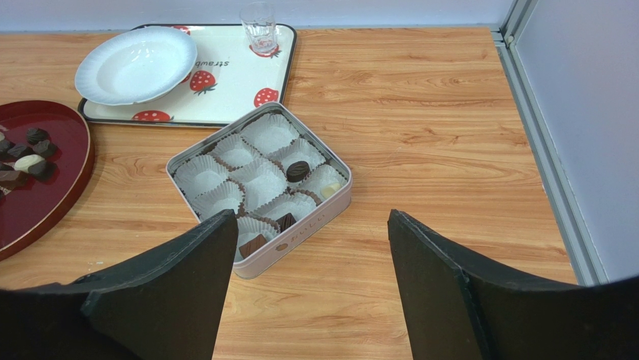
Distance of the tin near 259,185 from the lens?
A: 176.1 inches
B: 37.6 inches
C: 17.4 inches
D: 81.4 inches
C
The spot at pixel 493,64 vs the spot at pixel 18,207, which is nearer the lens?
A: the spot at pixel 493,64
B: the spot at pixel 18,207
B
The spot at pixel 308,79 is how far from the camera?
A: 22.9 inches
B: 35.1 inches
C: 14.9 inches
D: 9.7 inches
A
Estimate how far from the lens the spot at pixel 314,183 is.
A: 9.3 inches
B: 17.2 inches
B
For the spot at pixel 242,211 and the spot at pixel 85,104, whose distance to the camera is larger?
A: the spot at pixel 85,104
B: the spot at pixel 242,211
A
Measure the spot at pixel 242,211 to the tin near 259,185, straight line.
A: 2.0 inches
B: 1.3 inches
A
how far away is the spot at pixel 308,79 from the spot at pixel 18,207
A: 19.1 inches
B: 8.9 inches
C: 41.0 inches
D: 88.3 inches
A
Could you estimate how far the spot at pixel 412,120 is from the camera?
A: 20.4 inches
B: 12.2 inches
A
